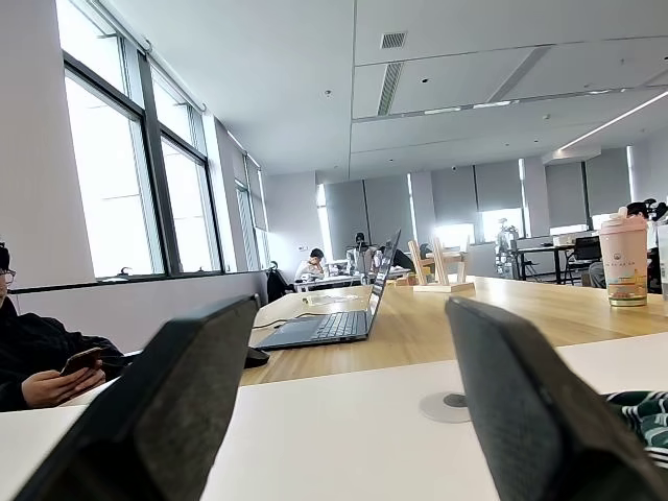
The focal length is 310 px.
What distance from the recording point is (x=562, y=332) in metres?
0.52

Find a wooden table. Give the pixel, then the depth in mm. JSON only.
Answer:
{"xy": [564, 313], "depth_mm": 632}

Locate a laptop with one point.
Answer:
(335, 317)

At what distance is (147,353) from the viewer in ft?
0.20

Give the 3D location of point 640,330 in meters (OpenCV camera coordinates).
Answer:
(0.446, 0.085, 0.469)

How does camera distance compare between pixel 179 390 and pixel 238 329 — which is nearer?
pixel 179 390

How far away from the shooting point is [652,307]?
568mm

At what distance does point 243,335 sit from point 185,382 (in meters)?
0.03

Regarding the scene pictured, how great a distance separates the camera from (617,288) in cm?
60.0

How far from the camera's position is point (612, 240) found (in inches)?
23.29

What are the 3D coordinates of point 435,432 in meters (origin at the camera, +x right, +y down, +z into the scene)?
(0.074, 0.125, 0.248)

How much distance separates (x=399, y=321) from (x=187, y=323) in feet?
2.38

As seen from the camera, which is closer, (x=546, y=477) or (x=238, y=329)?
(x=546, y=477)

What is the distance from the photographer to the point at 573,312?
631mm

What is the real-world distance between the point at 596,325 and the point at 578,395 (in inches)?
24.64

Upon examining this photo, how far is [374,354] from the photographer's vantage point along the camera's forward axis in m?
0.54

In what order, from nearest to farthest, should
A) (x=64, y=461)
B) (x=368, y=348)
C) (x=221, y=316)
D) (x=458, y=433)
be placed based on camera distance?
(x=64, y=461)
(x=221, y=316)
(x=458, y=433)
(x=368, y=348)

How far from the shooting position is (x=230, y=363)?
8.1 cm

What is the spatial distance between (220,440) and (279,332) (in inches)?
27.73
